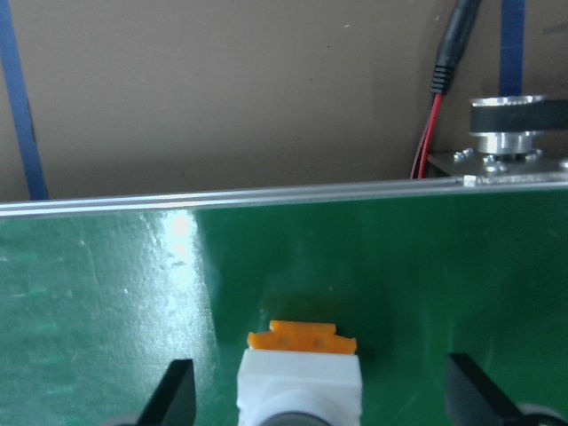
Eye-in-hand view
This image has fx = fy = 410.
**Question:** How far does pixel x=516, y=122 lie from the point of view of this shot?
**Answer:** 150 millimeters

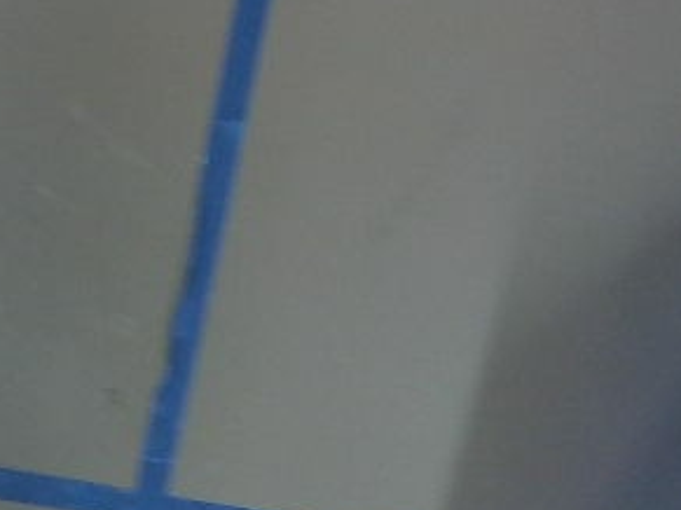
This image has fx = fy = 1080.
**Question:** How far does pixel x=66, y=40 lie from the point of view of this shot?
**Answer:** 300 millimeters

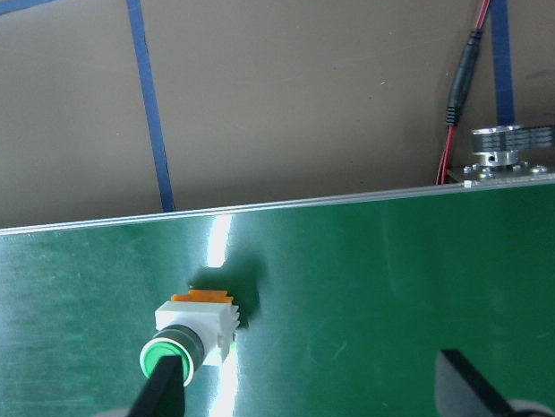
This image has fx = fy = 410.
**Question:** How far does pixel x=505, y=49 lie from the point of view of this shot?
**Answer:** 255 millimeters

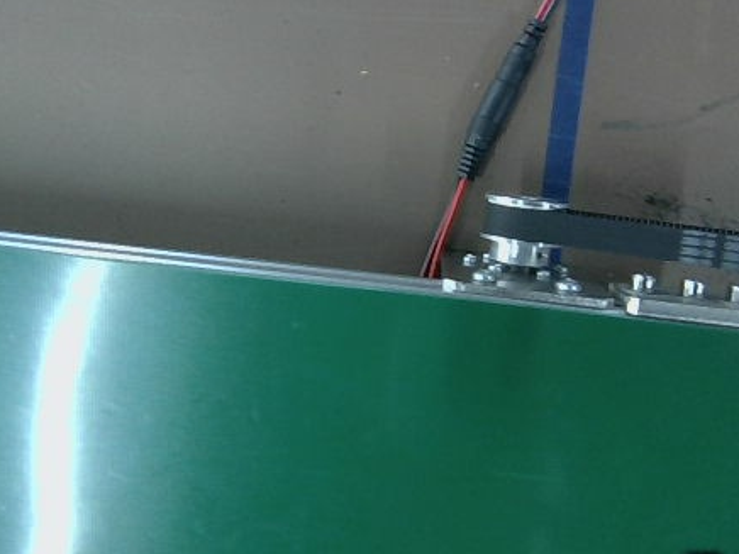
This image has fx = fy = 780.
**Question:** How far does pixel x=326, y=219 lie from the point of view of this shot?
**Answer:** 292 millimeters

